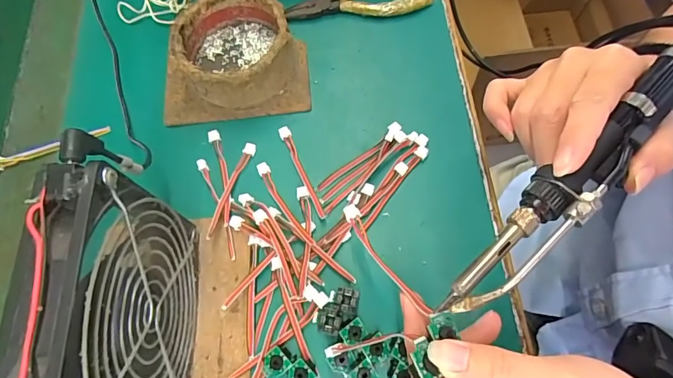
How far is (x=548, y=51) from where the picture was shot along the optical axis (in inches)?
29.51

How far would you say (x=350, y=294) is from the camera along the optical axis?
0.28 metres

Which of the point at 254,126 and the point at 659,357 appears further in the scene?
the point at 254,126

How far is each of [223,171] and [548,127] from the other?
0.691 feet

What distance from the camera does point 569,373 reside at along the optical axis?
0.575ft

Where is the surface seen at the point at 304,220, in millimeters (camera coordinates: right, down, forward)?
(-21, 20, 293)

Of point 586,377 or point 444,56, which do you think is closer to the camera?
point 586,377

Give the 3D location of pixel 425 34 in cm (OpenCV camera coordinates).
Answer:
(7.4, -12.8, 34.8)

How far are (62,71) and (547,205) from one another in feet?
1.20

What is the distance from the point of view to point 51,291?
6.54 inches

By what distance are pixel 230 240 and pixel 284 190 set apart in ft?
0.16

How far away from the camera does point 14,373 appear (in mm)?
159

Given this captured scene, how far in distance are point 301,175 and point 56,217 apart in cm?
15.3

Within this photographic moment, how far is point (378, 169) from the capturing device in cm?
30.1

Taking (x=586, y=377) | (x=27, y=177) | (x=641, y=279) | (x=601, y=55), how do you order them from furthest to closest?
(x=27, y=177), (x=641, y=279), (x=601, y=55), (x=586, y=377)

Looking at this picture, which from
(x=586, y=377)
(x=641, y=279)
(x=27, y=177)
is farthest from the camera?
(x=27, y=177)

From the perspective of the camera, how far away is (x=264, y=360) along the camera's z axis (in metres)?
0.26

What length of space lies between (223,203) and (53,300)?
0.453 feet

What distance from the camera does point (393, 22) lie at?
348 mm

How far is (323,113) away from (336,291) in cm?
13.1

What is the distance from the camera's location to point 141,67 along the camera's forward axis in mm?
345

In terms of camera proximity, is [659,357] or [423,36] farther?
[423,36]

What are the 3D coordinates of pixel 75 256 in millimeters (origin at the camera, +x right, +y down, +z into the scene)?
(-101, 26, 173)
